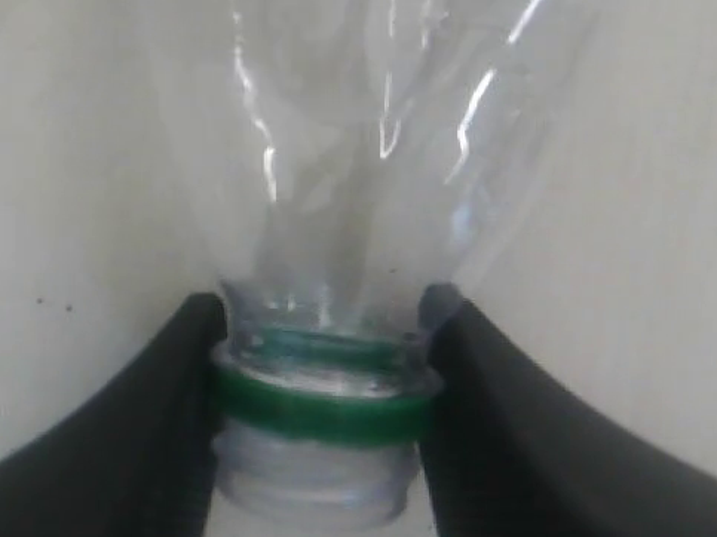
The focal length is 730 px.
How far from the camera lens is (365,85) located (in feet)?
0.41

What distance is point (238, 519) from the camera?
12.6cm

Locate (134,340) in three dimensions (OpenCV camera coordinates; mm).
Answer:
(-38, 12, 122)

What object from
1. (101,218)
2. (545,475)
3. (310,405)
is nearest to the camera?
(545,475)

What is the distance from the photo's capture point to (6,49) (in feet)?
0.38

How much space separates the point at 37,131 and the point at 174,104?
23 millimetres

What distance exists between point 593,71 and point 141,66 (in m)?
0.08

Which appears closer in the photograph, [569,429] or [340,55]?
[569,429]

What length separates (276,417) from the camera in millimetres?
101

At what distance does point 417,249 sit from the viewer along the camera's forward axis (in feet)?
0.42

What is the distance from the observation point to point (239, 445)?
0.11m

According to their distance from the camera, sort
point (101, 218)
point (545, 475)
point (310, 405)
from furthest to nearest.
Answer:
point (101, 218)
point (310, 405)
point (545, 475)

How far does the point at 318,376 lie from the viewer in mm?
106

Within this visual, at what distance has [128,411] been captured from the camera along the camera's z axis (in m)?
0.08

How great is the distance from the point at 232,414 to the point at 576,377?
0.202ft

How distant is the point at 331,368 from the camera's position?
107 millimetres

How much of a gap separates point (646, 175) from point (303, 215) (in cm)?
6.0

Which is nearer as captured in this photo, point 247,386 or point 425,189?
point 247,386

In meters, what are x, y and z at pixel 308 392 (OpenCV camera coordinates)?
(-0.007, 0.017, 0.100)

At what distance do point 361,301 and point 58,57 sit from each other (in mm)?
65

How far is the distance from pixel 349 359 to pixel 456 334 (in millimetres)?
16

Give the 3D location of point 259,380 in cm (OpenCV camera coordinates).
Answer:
(-1.4, 1.5, 10.2)

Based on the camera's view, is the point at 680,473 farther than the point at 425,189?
No
